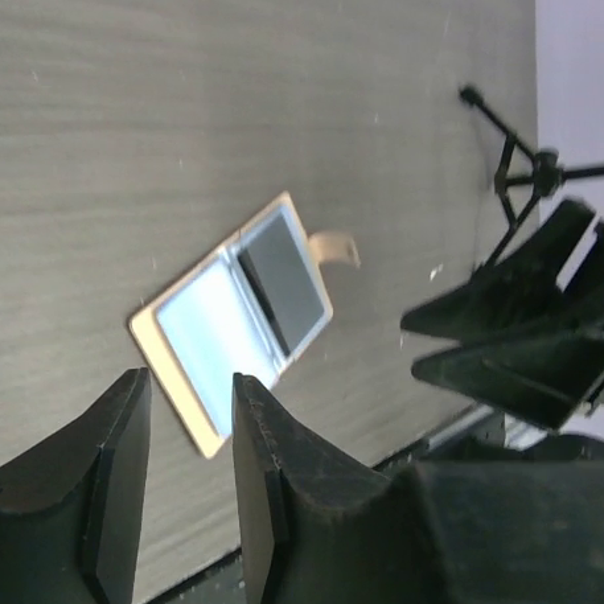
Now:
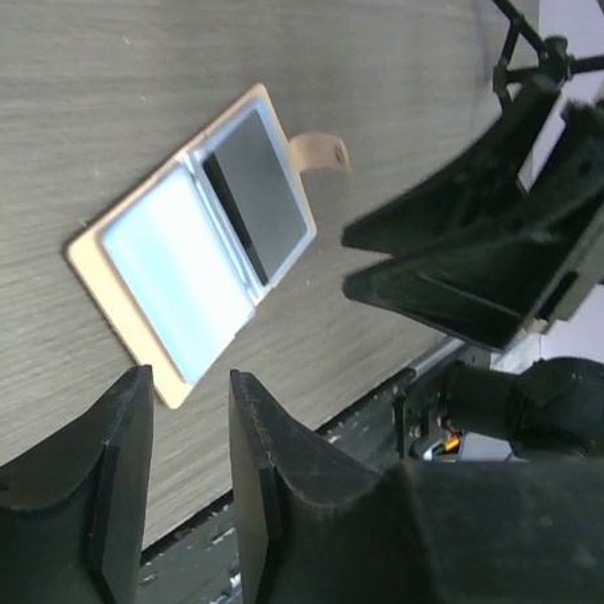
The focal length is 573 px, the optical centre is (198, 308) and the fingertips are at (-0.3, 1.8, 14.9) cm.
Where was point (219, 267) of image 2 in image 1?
[249, 340]
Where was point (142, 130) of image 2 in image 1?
[190, 230]
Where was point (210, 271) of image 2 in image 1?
[243, 343]
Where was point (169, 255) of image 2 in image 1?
[209, 329]
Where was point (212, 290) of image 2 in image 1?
[243, 359]
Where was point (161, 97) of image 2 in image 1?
[206, 204]
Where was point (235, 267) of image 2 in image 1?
[263, 341]
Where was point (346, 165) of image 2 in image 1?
[356, 259]
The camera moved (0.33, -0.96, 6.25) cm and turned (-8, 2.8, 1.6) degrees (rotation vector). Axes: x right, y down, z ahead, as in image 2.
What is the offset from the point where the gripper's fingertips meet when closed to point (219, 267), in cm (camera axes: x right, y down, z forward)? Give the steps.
Match in image 1: (249, 340)
Lens distortion: small
Without the rotation = (249, 340) rotated by (8, -2.8, -1.6) degrees = (221, 259)
Parallax in y = 259 - 267 = -8 px, too small to triangulate
Estimated depth: about 30.7 cm
Right of the camera = (x - centre x) * depth / focal length = (219 - 198) * 30.7 / 573 = 1.1 cm
Down from the camera = (y - centre y) * depth / focal length = (267 - 308) * 30.7 / 573 = -2.2 cm
From the fingertips = (right, down, depth) - fingertips = (1.1, -2.2, 30.7) - (-0.3, 1.8, 14.9) = (1.4, -4.0, 15.8) cm
Between the fingers? no
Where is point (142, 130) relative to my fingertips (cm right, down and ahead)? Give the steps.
Match in image 1: (190, 230)
Lens distortion: small
Without the rotation = (190, 230) rotated by (8, -2.8, -1.6) degrees = (158, 147)
Parallax in y = 147 - 130 = 17 px
Pixels from centre = 147 - 308 = -161 px
Depth = (focal length * move down - pixels from centre * move ahead) / parallax = (573 * (-0.96) - (-161) * 6.25) / 17 = (-550.08 - (-1006.25)) / 17 = 456.17 / 17 = 26.8 cm
Right of the camera = (x - centre x) * depth / focal length = (142 - 198) * 26.8 / 573 = -2.6 cm
Down from the camera = (y - centre y) * depth / focal length = (130 - 308) * 26.8 / 573 = -8.3 cm
From the fingertips = (right, down, depth) - fingertips = (-2.6, -8.3, 26.8) - (-0.3, 1.8, 14.9) = (-2.3, -10.1, 11.9) cm
Between the fingers? no
